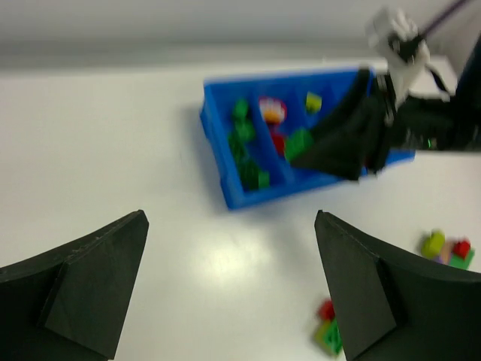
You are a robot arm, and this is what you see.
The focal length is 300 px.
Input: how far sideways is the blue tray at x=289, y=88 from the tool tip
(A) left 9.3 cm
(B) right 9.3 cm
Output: (B)
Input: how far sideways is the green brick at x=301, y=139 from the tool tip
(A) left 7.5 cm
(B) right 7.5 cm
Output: (B)
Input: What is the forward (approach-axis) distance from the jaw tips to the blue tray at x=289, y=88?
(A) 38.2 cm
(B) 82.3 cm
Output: (A)
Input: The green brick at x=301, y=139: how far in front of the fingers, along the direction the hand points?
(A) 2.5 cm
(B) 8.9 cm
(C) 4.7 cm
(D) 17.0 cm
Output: (D)
